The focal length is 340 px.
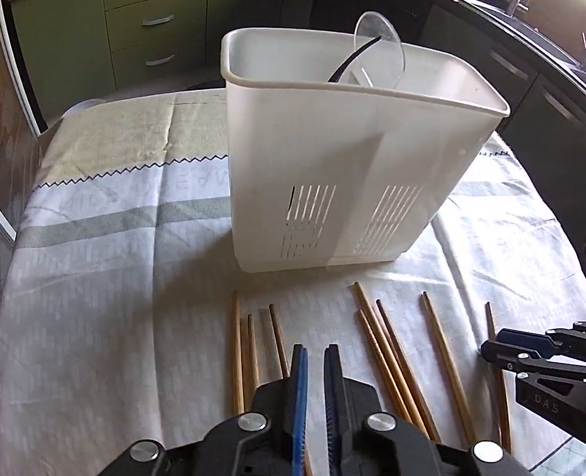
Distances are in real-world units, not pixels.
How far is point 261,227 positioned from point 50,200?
227 mm

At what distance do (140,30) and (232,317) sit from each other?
1576 millimetres

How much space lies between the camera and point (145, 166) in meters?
0.303

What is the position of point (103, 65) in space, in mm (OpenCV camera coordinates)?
(-891, -827, 1274)

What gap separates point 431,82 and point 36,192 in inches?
13.86

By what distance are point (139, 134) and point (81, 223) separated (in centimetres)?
12.0

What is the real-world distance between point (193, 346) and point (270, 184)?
12.2 cm

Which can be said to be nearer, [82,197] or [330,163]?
[330,163]

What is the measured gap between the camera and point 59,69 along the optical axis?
1.144 m

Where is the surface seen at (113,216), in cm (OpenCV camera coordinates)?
(-15.6, -2.1, 26.8)

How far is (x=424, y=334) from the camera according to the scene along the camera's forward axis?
239 millimetres

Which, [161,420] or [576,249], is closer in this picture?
[161,420]

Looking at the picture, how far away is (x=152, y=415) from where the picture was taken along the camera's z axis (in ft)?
0.605

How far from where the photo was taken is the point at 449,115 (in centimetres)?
14.2

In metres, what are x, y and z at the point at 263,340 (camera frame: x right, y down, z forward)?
(-0.020, 0.069, 0.224)

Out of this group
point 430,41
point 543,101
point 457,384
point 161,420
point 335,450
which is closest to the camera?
point 335,450

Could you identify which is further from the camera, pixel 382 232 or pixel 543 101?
pixel 543 101

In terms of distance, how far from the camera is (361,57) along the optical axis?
168 millimetres

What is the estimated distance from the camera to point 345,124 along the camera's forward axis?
143mm

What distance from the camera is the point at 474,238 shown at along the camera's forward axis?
301 mm

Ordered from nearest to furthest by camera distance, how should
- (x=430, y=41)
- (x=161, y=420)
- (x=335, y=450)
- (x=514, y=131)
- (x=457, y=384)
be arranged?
(x=335, y=450), (x=161, y=420), (x=457, y=384), (x=514, y=131), (x=430, y=41)

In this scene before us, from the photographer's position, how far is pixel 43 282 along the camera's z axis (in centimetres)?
22.3

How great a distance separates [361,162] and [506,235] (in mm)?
242
